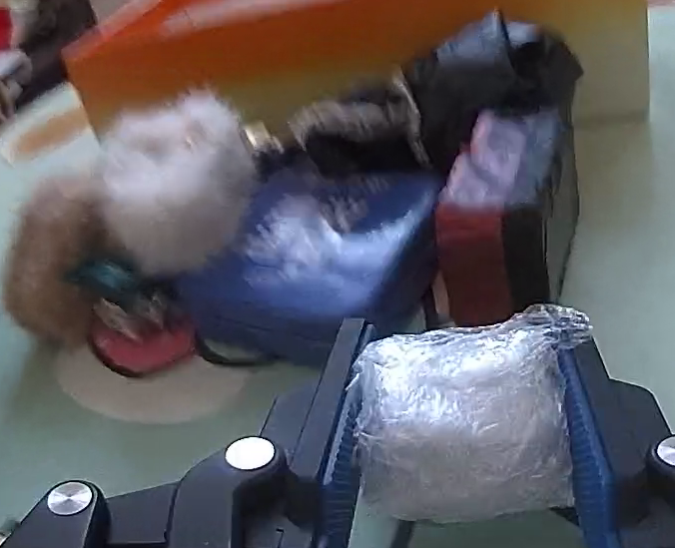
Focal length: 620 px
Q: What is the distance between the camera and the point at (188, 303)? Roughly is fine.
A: Roughly 16 centimetres.
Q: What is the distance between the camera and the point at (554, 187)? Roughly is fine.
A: Roughly 13 centimetres.
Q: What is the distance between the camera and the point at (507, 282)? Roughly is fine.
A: Roughly 13 centimetres.
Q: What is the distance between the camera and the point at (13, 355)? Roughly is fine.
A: Roughly 20 centimetres.
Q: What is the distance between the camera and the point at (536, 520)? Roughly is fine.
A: Roughly 11 centimetres.
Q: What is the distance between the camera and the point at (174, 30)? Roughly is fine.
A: Roughly 22 centimetres.
